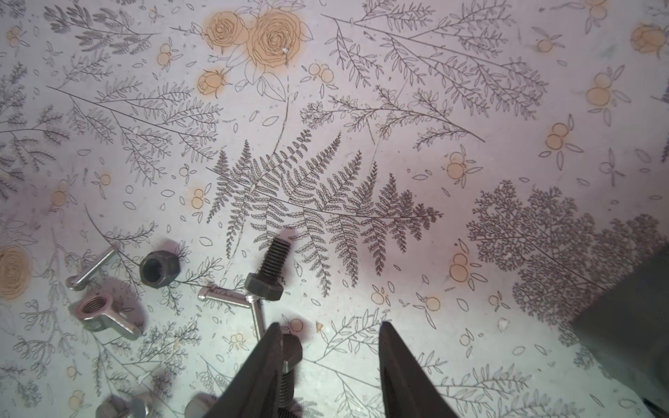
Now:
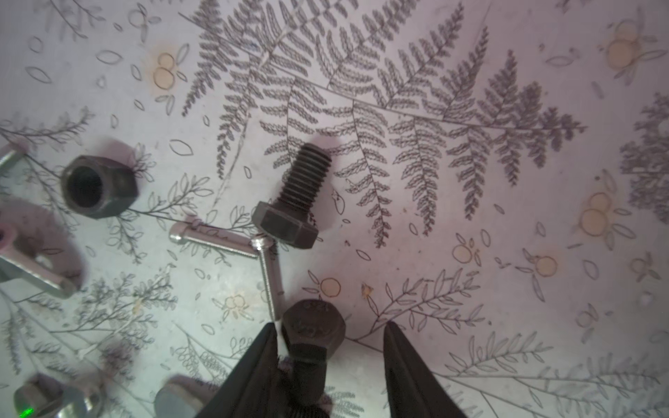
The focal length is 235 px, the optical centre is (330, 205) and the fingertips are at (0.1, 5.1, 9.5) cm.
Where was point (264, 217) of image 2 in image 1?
[249, 283]
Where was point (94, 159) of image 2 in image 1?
[158, 254]
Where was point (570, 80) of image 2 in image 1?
[428, 188]
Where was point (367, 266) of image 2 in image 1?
[318, 309]
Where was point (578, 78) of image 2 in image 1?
[433, 186]
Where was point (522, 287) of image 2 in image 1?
[420, 319]
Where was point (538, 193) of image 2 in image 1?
[420, 256]
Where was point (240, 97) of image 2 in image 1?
[239, 210]
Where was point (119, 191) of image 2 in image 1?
[170, 271]
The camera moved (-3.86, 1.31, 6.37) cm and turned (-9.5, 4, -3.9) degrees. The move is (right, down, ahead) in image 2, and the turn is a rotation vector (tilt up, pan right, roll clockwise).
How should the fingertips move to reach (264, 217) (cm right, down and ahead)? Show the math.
In image 1: (249, 283)
Lens distortion: small
Without the rotation = (249, 283) rotated by (9.5, -4, 3.9) degrees = (230, 237)
Disparity in x = 230 - 264 = -34 px
Pixels from centre = 230 - 330 = -100 px
Depth = (focal length * move right - pixels from centre * move ahead) / disparity = (235 * (-3.86) - (-100) * 6.37) / (-34) = (-907.1 - (-637)) / (-34) = -270.1 / (-34) = 7.9 cm
Right of the camera = (x - centre x) * depth / focal length = (264 - 330) * 7.9 / 235 = -2.2 cm
Down from the camera = (y - centre y) * depth / focal length = (217 - 205) * 7.9 / 235 = 0.4 cm
From the fingertips = (right, down, depth) - fingertips = (-2.2, 0.4, 7.9) - (0.1, 5.1, 9.5) = (-2.3, -4.7, -1.6) cm
Between the fingers? no
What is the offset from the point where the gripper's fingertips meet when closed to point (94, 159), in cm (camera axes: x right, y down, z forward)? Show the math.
In image 1: (158, 254)
Lens distortion: small, but non-square pixels can throw off triangulation
Estimated depth: about 9.1 cm
Right of the camera: about -9.2 cm
Down from the camera: about -1.6 cm
From the fingertips = (right, down, depth) - fingertips = (-9.2, -1.6, 9.1) - (0.1, 5.1, 9.5) = (-9.3, -6.7, -0.4) cm
Between the fingers? no
